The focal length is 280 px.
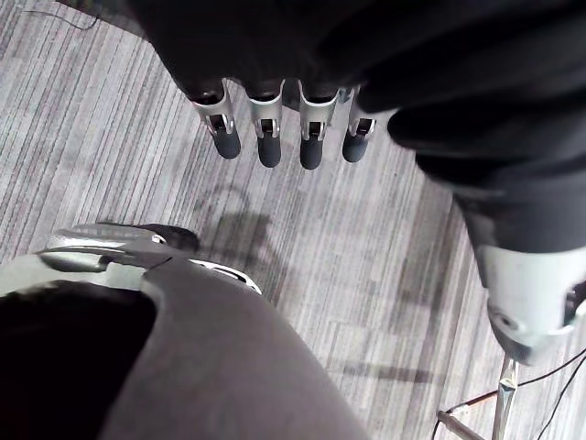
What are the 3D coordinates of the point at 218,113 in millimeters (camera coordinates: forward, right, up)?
(129, -39, 53)

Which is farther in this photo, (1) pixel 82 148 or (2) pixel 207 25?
(1) pixel 82 148

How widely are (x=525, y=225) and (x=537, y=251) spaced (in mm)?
11

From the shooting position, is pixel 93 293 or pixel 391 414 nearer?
pixel 93 293

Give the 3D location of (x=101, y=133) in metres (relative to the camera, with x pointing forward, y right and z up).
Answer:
(0.516, -0.372, 0.174)

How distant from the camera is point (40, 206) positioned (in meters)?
0.490

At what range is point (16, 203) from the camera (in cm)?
47.7

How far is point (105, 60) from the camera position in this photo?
51.5 cm

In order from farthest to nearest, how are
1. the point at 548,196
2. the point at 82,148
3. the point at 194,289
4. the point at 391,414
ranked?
1. the point at 391,414
2. the point at 82,148
3. the point at 194,289
4. the point at 548,196

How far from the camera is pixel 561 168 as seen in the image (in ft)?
0.194

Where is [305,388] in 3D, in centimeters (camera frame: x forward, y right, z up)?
(10.0, 0.1, -5.7)

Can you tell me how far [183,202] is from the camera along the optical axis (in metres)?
0.565

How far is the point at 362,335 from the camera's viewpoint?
2.259 ft

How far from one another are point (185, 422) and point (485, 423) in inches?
42.63

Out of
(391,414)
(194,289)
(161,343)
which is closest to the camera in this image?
(161,343)

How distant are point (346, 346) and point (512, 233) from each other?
0.668m

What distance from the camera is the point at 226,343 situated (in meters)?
0.104

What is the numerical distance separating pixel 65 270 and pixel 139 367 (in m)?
0.106

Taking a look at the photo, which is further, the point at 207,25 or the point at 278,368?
the point at 278,368

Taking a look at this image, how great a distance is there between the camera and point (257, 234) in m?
0.611

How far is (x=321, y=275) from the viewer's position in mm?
656

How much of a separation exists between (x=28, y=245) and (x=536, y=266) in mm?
678

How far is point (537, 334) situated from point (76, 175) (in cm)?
65.4
